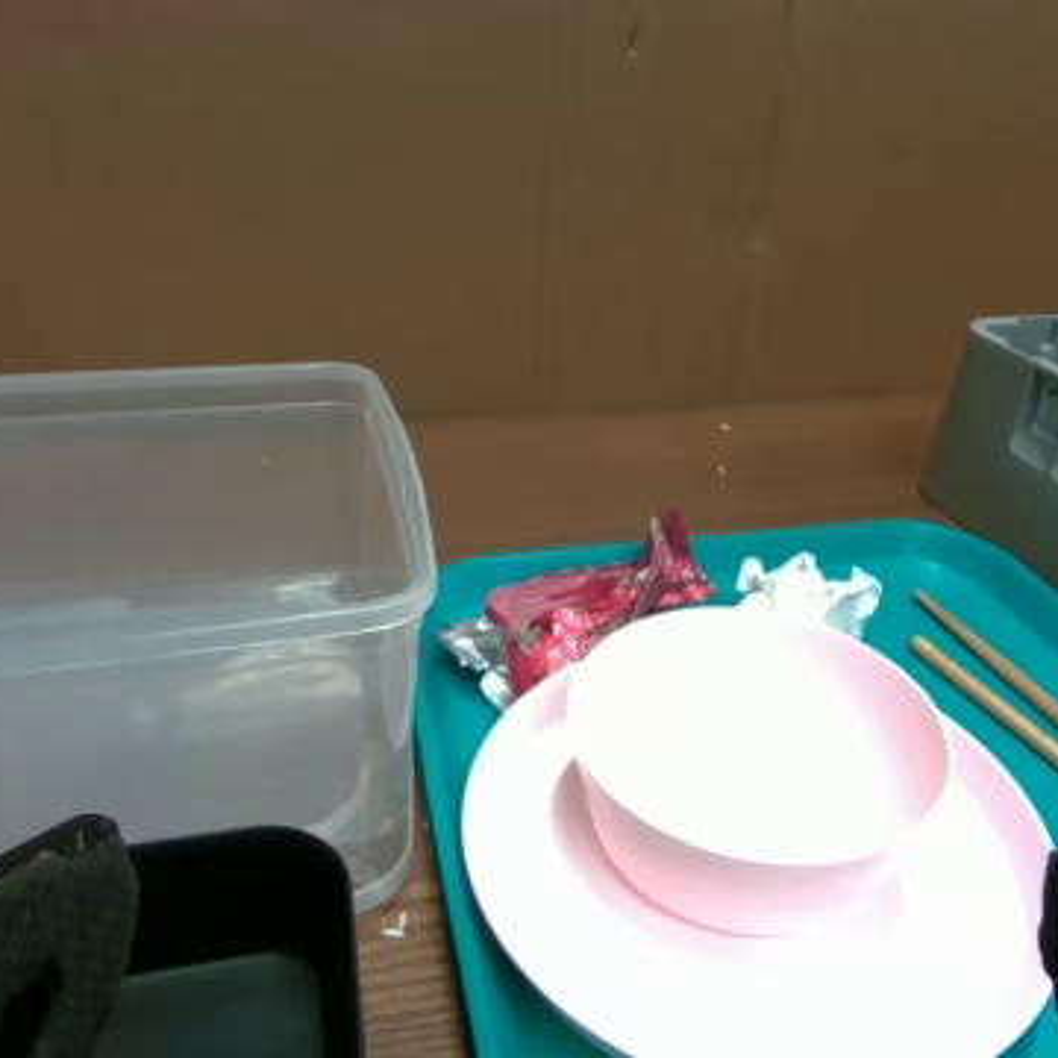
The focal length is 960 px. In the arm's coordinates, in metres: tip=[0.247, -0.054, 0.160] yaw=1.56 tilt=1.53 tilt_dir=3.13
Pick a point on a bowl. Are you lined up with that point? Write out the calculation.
Bowl: at (753, 747)
Where the gripper would land if lowered vertically: below the image
Offset right in the image ≈ 0.069 m
Offset up in the image ≈ 0.193 m
Image right, in the arm's axes = (cos(yaw), sin(yaw)) = (cos(1.56), sin(1.56)) = (0.011, 1.000)
Image up, in the arm's axes = (-sin(yaw), cos(yaw)) = (-1.000, 0.011)
Move = offset right * image right + offset up * image up = 0.069 * (0.011, 1.000) + 0.193 * (-1.000, 0.011) = (-0.192, 0.071) m
Target = tip + move = (0.247, -0.054) + (-0.192, 0.071) = (0.055, 0.017) m
Length of the move = sqrt((-0.192)^2 + 0.071^2) = 0.205 m
Lined up (within 0.02 m)? 0.205 >= 0.02, so no
